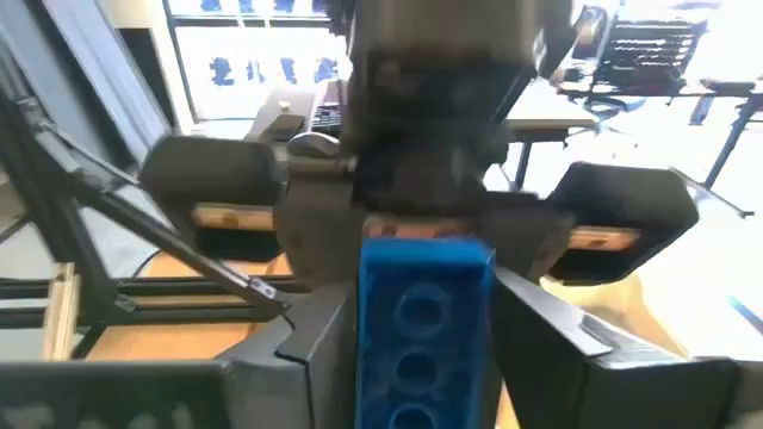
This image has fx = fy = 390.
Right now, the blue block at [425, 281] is 0.012 m from the gripper tips.
